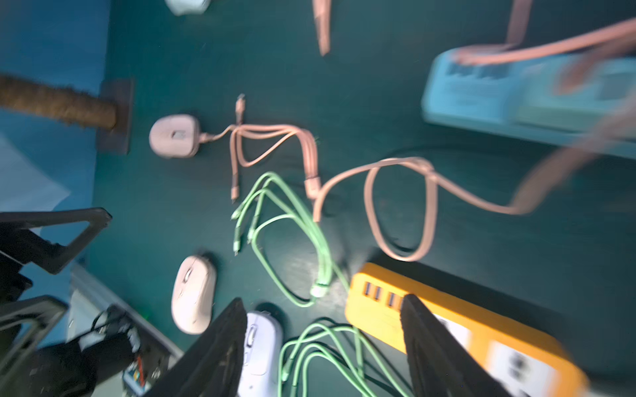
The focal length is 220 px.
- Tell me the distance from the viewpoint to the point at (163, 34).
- roughly 42.1 cm
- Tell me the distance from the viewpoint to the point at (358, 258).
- roughly 24.4 cm
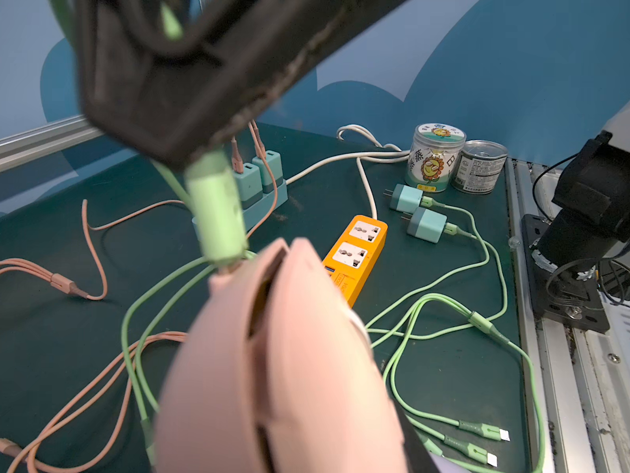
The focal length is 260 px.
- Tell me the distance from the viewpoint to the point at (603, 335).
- roughly 26.7 cm
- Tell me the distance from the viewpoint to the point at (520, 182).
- roughly 49.8 cm
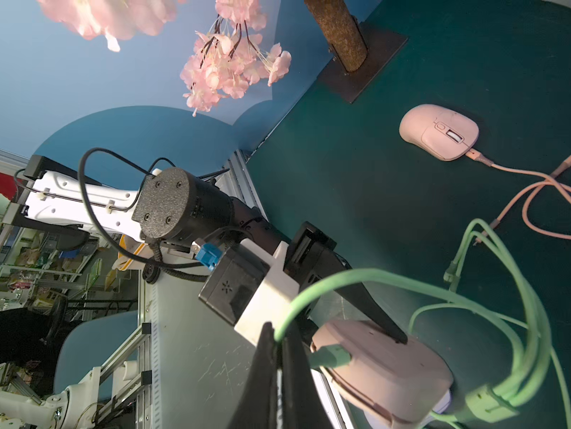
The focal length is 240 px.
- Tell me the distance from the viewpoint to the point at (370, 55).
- roughly 49.3 cm
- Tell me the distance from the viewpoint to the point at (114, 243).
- roughly 25.8 cm
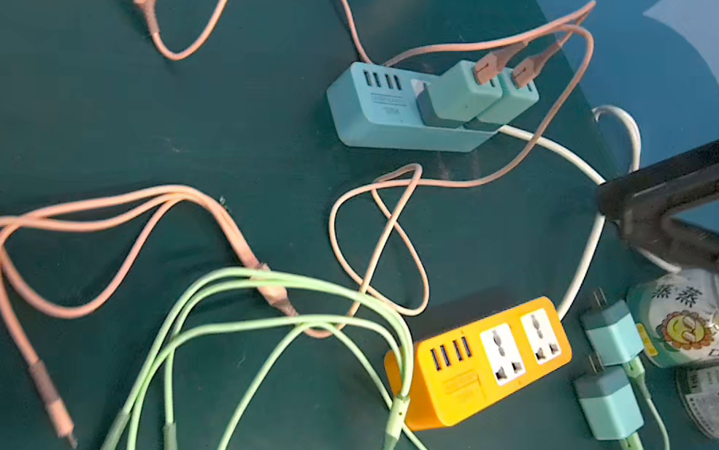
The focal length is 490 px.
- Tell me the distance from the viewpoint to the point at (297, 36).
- roughly 37.1 cm
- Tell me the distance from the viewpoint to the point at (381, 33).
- roughly 43.7 cm
